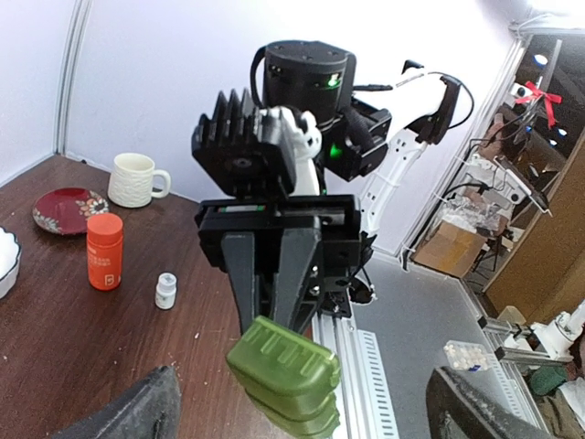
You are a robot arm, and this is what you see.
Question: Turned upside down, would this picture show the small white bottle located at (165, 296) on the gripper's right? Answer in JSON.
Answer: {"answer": "yes"}

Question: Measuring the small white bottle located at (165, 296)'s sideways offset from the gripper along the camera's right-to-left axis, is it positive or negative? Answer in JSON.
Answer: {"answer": "positive"}

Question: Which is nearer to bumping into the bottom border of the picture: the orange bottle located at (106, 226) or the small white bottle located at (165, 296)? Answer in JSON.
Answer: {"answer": "the small white bottle"}

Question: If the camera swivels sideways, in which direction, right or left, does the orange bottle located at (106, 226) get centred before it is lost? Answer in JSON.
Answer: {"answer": "left"}

